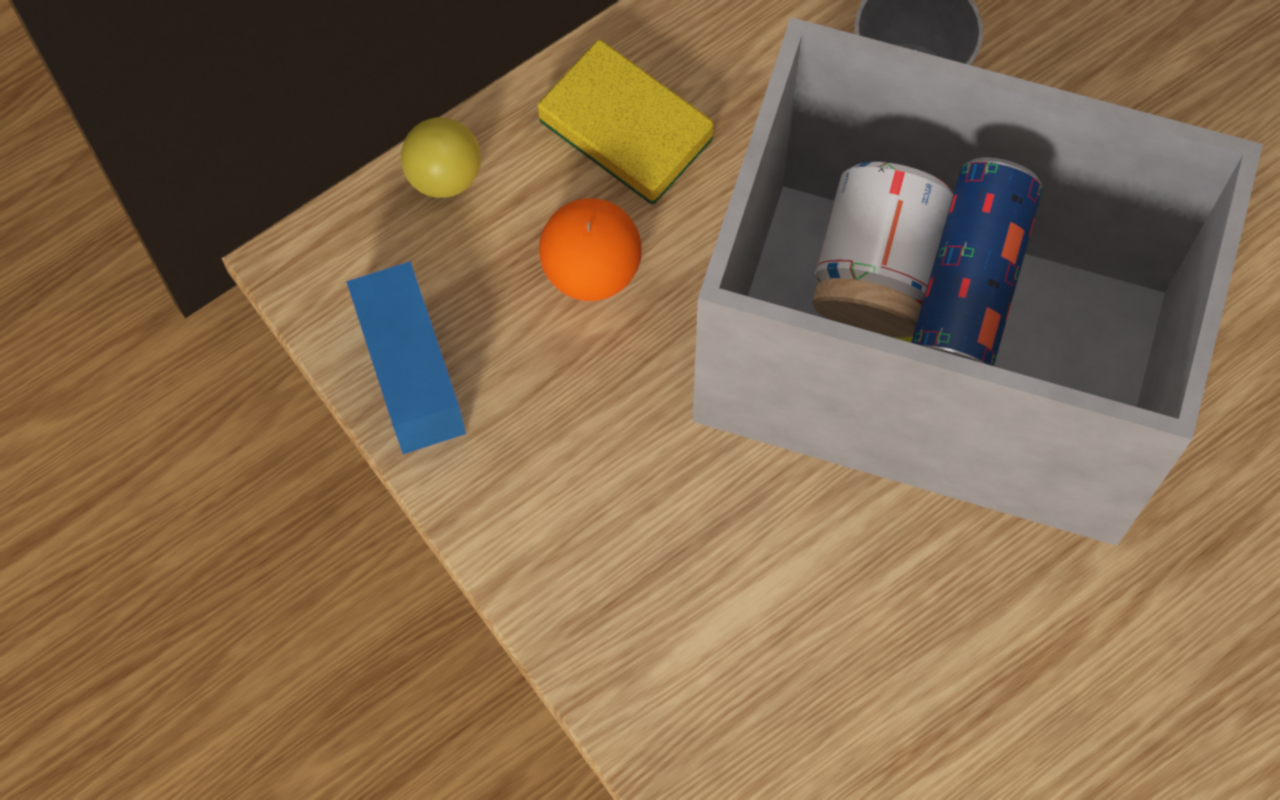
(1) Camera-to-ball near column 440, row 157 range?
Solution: Maybe 1.50 metres.
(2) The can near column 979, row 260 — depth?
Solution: Approximately 1.32 metres.
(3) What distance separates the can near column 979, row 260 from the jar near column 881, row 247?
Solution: About 0.06 metres apart.
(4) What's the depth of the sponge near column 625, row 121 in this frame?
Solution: 1.54 metres from the camera.
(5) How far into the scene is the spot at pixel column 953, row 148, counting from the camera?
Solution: Roughly 1.42 metres.
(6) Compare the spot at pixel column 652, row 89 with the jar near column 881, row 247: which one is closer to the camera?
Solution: That's the jar near column 881, row 247.
